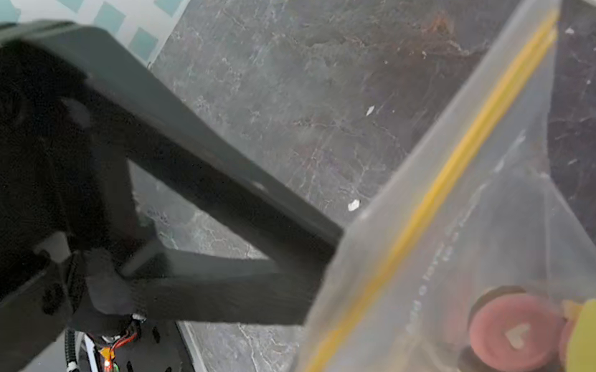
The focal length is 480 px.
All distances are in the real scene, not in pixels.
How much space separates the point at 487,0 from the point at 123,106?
0.259 meters

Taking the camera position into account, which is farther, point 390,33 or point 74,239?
point 390,33

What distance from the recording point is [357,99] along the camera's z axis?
1.098ft

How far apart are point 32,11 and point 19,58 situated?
20.25 inches

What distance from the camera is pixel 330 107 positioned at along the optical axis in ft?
1.141

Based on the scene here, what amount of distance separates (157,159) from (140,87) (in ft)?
0.049

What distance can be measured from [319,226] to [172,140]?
0.112ft

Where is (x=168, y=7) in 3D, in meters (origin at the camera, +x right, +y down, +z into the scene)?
(-0.162, -0.201, 0.608)

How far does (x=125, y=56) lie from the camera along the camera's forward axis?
0.358 feet

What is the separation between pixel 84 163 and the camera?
0.110 metres

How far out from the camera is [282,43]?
1.338ft

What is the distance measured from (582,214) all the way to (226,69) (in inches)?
12.22

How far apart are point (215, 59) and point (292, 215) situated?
397mm

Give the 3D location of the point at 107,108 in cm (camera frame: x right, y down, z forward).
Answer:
(-4.0, -1.5, 10.0)

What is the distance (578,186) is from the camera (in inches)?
9.19

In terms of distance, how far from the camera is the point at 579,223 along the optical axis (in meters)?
0.227

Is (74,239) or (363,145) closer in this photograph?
(74,239)

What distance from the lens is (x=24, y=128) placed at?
0.105 m

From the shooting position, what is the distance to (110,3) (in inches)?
22.43

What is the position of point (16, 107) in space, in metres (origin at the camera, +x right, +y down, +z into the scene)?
(-0.062, -0.016, 0.102)
